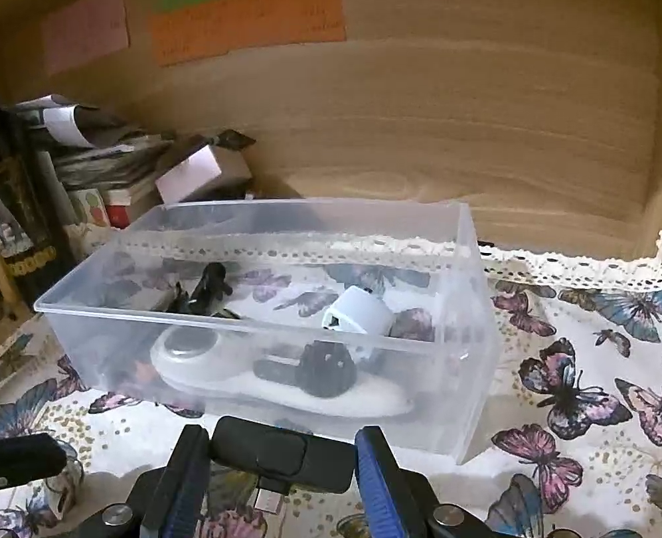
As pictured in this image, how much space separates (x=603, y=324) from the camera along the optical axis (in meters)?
0.27

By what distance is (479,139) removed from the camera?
0.37 m

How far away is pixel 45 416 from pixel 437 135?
1.338ft

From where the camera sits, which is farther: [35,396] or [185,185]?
[185,185]

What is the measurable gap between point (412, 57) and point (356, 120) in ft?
0.28

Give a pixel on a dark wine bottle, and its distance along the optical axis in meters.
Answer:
(4, 189), 0.283 meters

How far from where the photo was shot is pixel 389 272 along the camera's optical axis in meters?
0.34

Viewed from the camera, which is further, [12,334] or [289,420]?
[12,334]

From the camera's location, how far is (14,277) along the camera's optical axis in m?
0.32

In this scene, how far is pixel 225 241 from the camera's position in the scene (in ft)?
1.20

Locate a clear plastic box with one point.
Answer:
(461, 401)

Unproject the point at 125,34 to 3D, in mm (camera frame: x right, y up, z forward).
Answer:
(-219, 282, 373)

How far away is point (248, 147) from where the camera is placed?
425 millimetres

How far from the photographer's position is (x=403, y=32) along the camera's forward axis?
1.102 ft

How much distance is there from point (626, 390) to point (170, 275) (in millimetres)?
390

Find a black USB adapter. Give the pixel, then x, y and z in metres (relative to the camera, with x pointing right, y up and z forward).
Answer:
(282, 452), at (-0.014, -0.053, 0.111)

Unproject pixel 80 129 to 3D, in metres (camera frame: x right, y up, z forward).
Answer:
(-0.235, 0.147, 0.331)

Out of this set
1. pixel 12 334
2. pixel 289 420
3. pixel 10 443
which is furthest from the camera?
pixel 12 334

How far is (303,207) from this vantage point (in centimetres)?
31.4

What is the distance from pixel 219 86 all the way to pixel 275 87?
2.45 inches
